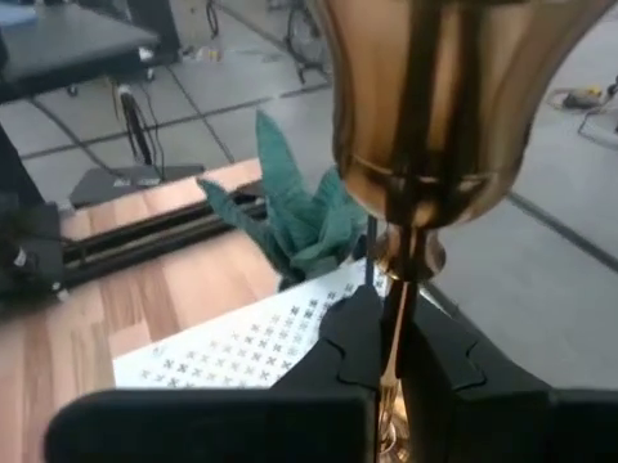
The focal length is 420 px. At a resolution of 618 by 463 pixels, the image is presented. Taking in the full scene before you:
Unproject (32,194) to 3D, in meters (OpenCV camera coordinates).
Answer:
(-0.579, -0.077, 0.934)

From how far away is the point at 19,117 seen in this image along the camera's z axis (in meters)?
2.999

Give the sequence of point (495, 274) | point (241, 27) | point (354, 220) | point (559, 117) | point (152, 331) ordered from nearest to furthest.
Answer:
point (354, 220), point (152, 331), point (495, 274), point (559, 117), point (241, 27)

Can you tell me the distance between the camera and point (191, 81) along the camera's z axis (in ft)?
11.210

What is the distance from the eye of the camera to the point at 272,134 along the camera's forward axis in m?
0.414

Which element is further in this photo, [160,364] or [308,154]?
[308,154]

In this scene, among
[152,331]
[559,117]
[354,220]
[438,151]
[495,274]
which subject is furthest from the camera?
[559,117]

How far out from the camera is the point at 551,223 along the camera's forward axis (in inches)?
72.86

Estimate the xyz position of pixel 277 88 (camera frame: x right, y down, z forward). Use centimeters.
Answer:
(-23.2, -109.1, 321.3)

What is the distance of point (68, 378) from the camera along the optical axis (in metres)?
0.477

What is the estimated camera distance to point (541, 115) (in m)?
2.652

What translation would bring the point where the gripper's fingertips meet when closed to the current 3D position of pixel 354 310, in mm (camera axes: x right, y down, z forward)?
(-11, -3, -21)

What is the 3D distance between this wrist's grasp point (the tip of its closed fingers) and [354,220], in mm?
278

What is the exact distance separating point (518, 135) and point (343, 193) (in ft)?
1.040

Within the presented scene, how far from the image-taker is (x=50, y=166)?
2524 millimetres

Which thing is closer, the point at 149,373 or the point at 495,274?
the point at 149,373

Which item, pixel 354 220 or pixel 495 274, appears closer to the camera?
pixel 354 220

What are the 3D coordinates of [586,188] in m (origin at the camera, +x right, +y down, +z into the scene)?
(1.442, -0.224, 2.035)

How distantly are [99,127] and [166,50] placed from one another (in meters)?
1.226

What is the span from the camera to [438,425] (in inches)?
2.43

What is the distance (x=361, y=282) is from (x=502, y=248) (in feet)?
5.337

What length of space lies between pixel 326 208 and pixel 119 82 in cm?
119.6

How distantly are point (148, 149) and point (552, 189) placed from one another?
1.889 meters

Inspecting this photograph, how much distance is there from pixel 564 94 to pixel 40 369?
3.418 meters

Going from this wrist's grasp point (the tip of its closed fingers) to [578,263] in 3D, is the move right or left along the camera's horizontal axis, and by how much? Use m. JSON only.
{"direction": "right", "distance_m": 1.114}

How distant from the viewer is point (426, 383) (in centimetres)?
6.7

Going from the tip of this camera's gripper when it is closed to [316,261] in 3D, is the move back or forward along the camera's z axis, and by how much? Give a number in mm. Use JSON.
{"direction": "forward", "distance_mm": 256}
